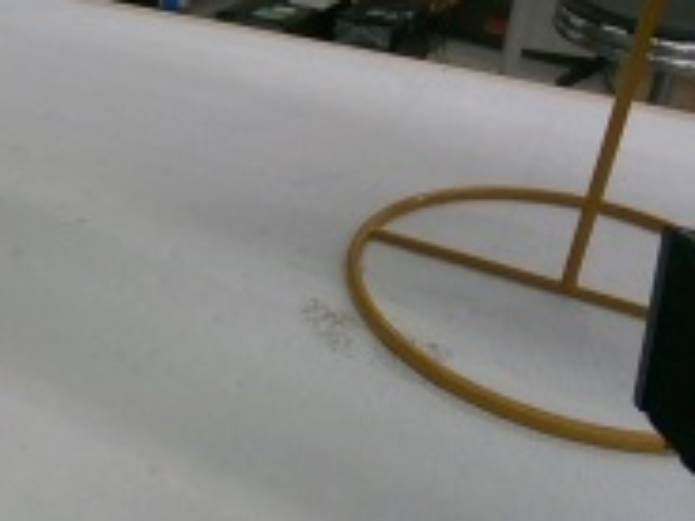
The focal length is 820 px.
Query: From where this photo was taken, how far away is pixel (266, 149) (millimeters)? A rough figure will do. Leave out the unit.
Result: 387
Query: For this image, is the camera closer to pixel (583, 281) or not, when compared with pixel (209, 481)? Yes or no?
Result: No
Query: Camera-to-pixel (353, 92) range (millimeters)? A rough figure will do. Leave out the unit.
Result: 469
Query: Which has the larger depth value, pixel (149, 439) or pixel (538, 198)?
Result: pixel (538, 198)
Query: What's the z-distance of pixel (62, 198) from the camera (millimeters)? A rough figure will do. Leave out the unit.
Result: 322
